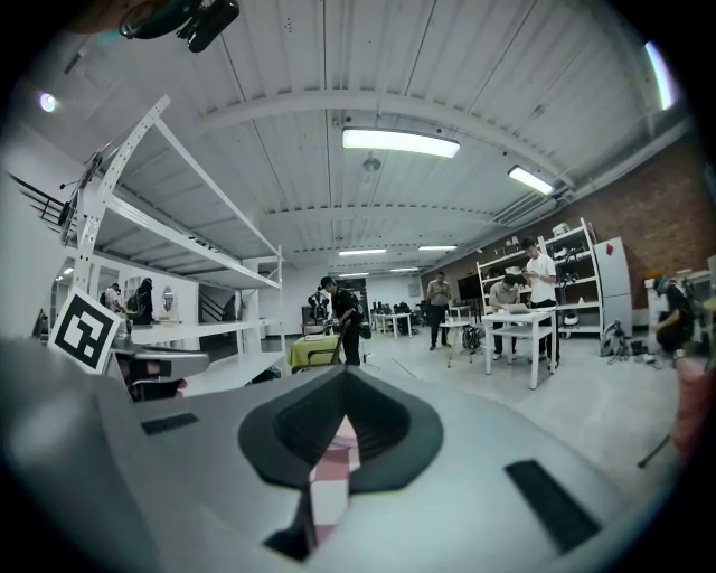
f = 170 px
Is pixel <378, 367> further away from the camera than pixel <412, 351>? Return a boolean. False
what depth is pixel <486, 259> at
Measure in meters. Estimated at 4.11 m.
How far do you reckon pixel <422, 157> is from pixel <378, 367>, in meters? About 3.26 m, straight-line.
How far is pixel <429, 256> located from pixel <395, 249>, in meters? Roughly 1.44 m in a straight line.
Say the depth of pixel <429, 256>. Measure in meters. The camera is 5.45 m from pixel <429, 256>.
